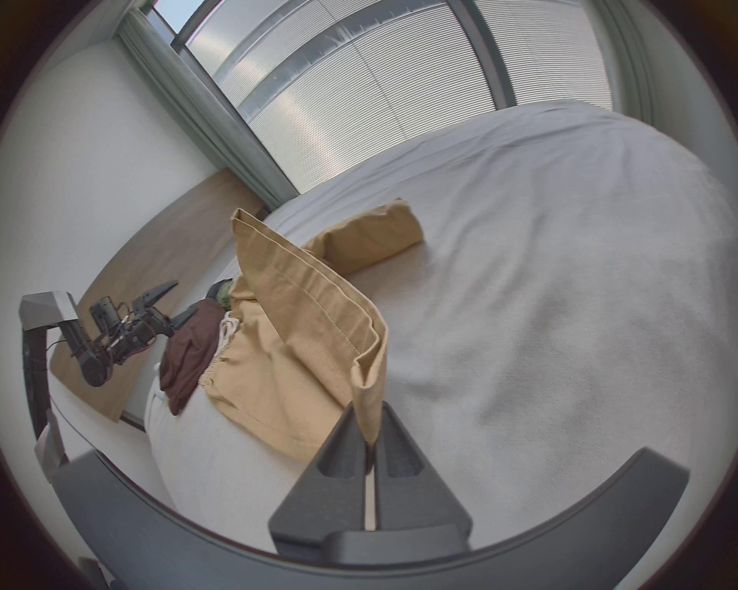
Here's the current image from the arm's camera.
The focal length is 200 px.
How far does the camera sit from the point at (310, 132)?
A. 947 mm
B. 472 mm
A. 947 mm
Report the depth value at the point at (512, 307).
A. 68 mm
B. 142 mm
B. 142 mm
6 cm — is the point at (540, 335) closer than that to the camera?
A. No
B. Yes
A. No
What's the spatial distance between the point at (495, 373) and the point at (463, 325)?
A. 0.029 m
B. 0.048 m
B. 0.048 m
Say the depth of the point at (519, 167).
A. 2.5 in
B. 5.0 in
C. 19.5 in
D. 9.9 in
D. 9.9 in
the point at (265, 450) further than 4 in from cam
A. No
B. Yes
B. Yes
